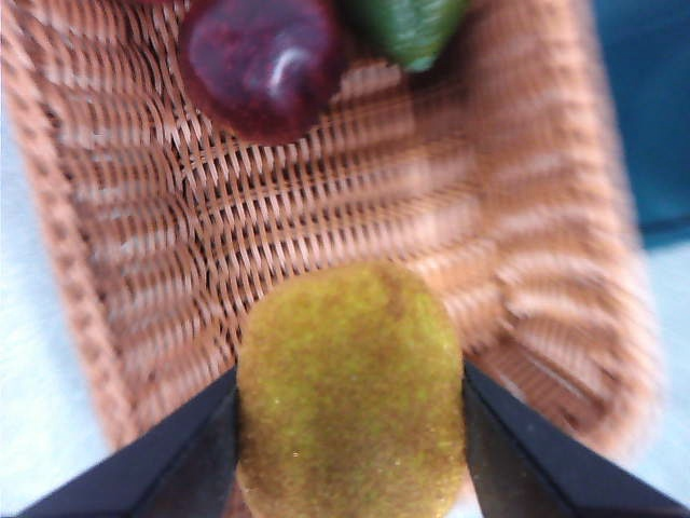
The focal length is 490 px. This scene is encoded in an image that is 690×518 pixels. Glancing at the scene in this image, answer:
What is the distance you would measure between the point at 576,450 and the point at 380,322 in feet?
0.139

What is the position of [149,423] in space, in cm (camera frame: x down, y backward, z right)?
(6.3, -18.8, -7.8)

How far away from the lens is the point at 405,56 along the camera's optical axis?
0.619 ft

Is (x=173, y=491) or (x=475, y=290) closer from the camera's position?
(x=173, y=491)

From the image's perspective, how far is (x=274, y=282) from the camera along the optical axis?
23.0 cm

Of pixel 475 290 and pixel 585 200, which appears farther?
pixel 475 290

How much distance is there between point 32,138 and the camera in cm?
17.8

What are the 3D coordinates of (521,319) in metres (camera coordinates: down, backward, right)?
(0.027, -0.215, 0.074)

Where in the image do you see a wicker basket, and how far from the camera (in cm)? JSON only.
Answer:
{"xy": [325, 216], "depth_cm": 22.9}

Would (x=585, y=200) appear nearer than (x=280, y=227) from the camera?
Yes

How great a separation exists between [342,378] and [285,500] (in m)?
0.028

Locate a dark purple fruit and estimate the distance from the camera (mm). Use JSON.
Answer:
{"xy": [264, 65], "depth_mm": 168}

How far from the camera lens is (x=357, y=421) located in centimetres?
9.8

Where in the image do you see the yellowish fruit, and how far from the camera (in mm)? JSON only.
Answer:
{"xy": [350, 390], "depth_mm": 99}

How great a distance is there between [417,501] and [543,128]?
0.132m

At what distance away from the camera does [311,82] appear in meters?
0.178

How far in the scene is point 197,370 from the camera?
0.216 meters

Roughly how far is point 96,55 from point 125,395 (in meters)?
0.135

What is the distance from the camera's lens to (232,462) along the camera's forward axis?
0.109m

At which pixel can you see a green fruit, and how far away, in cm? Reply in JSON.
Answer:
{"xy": [410, 26], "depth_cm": 18.0}

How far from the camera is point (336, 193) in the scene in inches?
8.90
